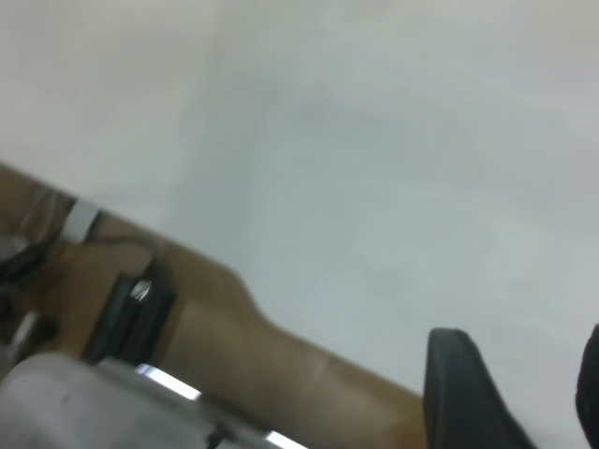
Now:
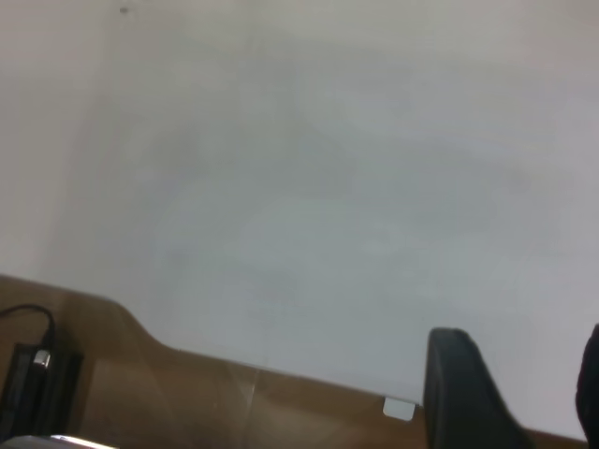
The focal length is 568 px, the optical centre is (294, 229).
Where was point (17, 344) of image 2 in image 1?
[121, 272]
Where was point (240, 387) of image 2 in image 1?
[315, 356]
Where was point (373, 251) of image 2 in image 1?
[495, 271]
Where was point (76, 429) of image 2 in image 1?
[159, 361]
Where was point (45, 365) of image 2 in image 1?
[140, 298]
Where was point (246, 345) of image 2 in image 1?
[348, 338]
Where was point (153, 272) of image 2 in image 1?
[271, 249]
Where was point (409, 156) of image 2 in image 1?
[554, 178]
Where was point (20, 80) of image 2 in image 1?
[176, 41]
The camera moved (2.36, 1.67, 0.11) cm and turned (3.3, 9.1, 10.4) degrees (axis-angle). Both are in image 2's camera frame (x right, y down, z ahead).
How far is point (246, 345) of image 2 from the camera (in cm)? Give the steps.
Match in image 1: (348, 338)
Lens distortion: small
Without the rotation = (348, 338) rotated by (-3.3, -9.1, -10.4) degrees = (280, 368)
Disparity in x = 280 − 246 = 34 px
Pixels from centre = 280 − 294 = -14 px
Depth = (focal length × move right − pixels from centre × move ahead) ÷ disparity = (568 × 2.36 − (-14) × 0.11) ÷ 34 = (1340.48 − (-1.54)) ÷ 34 = 1342.02 ÷ 34 = 39.5 cm
